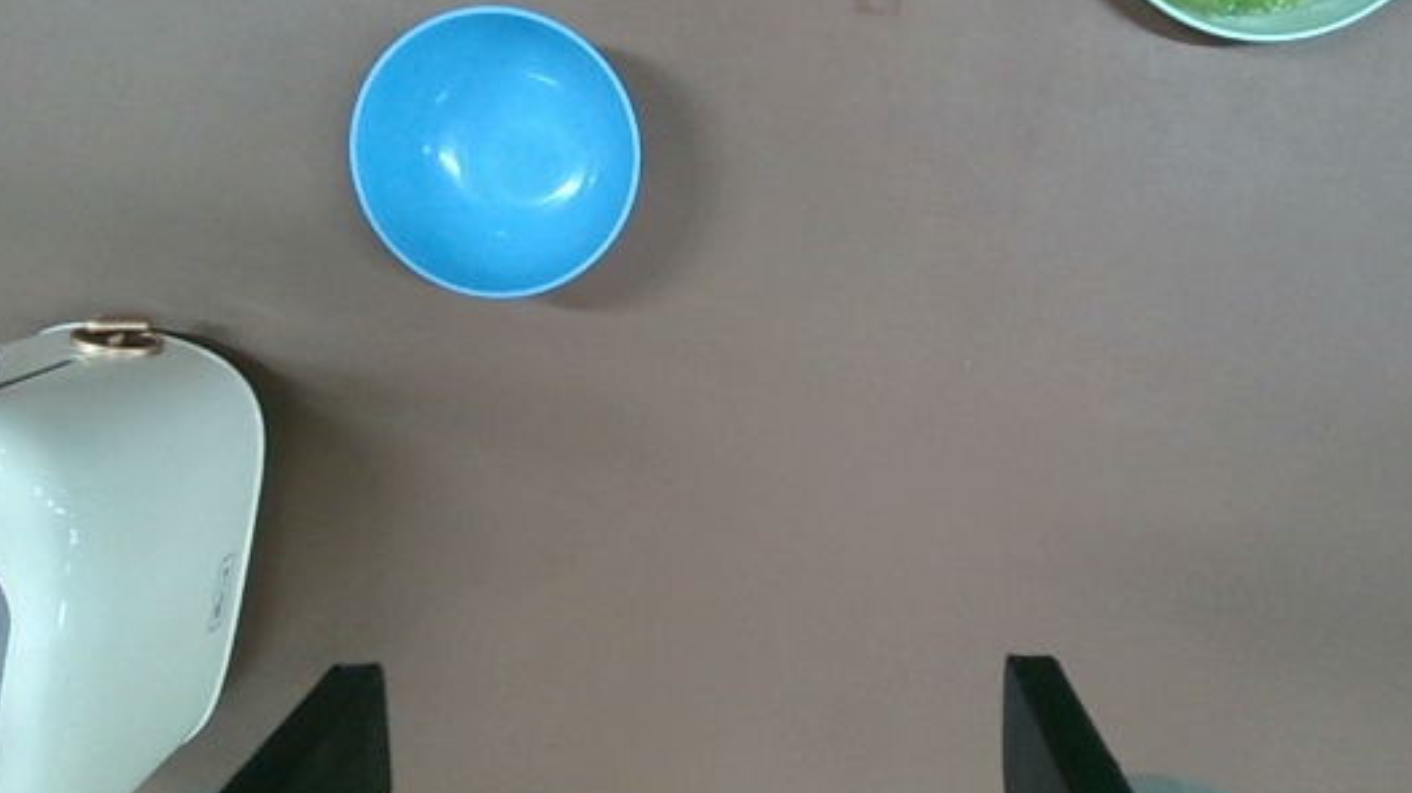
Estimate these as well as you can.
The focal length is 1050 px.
How much is the width of the blue bowl at (493,124)? No need to be exact. Don't use digits. Answer: thirteen centimetres
